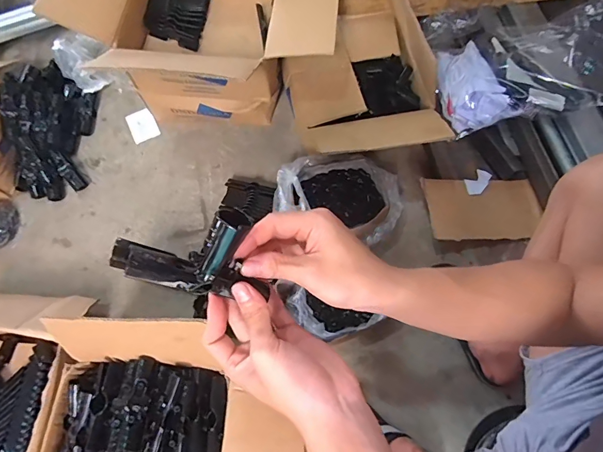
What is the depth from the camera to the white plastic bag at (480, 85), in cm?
90.9
